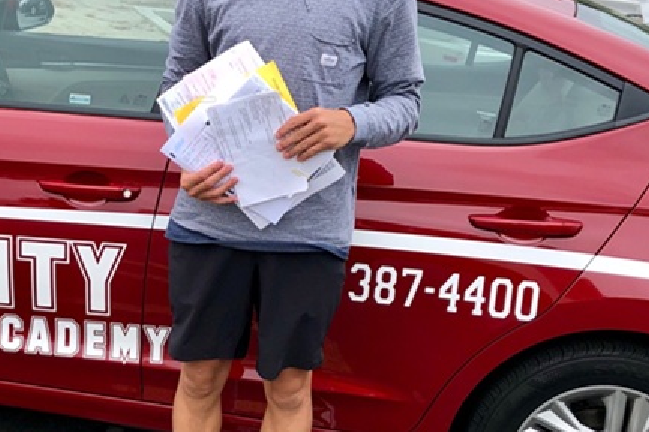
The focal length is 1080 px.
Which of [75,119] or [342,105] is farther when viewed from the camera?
[75,119]

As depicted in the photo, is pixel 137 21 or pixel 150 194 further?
pixel 137 21

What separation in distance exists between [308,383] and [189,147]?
69 cm

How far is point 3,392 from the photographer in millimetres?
3021

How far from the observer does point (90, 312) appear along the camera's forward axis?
9.40ft

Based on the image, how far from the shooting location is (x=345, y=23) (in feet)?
7.52

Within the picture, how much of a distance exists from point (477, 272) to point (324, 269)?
48 centimetres

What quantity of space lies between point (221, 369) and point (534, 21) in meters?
1.21

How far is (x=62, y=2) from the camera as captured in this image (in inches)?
126

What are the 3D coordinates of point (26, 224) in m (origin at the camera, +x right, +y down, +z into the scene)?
(-0.79, 0.02, 2.80)

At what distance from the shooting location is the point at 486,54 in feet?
9.45

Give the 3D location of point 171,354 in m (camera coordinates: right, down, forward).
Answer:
(-0.36, 0.33, 2.53)

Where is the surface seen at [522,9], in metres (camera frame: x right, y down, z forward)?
(0.52, -0.54, 2.87)

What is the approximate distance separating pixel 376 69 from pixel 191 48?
416 mm

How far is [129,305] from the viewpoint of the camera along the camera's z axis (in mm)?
2846

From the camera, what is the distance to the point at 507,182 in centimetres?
273

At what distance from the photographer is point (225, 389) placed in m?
2.90

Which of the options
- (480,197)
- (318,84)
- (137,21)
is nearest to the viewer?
(318,84)

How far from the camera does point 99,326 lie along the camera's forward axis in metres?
2.88

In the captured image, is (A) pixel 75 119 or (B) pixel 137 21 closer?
(A) pixel 75 119

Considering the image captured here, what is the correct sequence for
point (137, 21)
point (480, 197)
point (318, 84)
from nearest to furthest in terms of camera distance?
point (318, 84)
point (480, 197)
point (137, 21)

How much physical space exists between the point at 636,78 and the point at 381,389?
103 cm

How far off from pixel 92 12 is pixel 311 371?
1.43m
